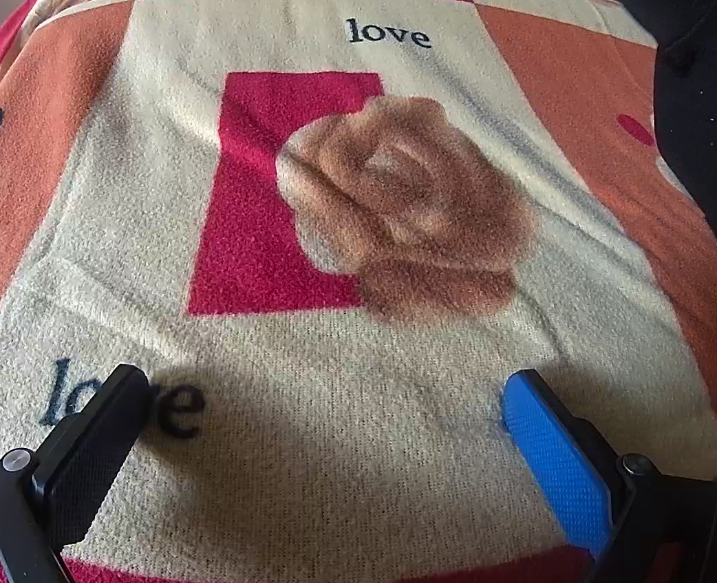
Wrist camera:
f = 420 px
How much distance lies between the surface at x=307, y=578 and the surface at x=298, y=543, point to point? Give it in centimeters. Round it.
It comes to 1 cm.

What depth does the camera see the surface at x=483, y=430 at? Give it in centimeters. Round it.
The camera is 11 cm from the surface at x=483, y=430.

Which one's further back, the surface at x=480, y=25 or the surface at x=298, y=543?
Farther: the surface at x=480, y=25

I want the depth gap: how far behind the surface at x=545, y=396 is the surface at x=589, y=149? Give it in centimeters. Round it.
Just about 11 cm.

Which is at less depth: the surface at x=364, y=88 or the surface at x=307, y=578?
Looks like the surface at x=307, y=578.

Let me check the distance from the surface at x=364, y=88 to the surface at x=480, y=25. Give it in centimeters. Round it.
Best guess: 12 cm.

